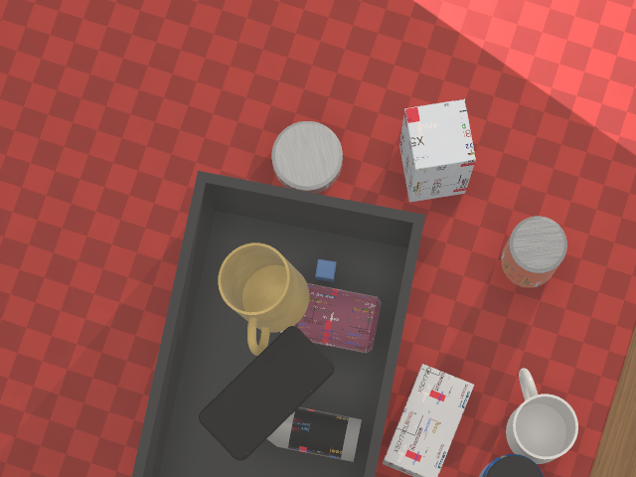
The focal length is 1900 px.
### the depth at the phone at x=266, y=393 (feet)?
7.0 ft

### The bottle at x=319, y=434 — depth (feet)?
7.2 ft

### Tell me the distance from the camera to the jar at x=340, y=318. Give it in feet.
7.2 ft

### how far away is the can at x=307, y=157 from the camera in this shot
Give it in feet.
7.5 ft

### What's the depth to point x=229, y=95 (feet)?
7.6 ft

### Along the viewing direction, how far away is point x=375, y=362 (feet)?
7.4 ft

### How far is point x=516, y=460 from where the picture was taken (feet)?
7.0 ft

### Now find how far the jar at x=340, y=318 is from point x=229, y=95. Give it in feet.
1.1 ft

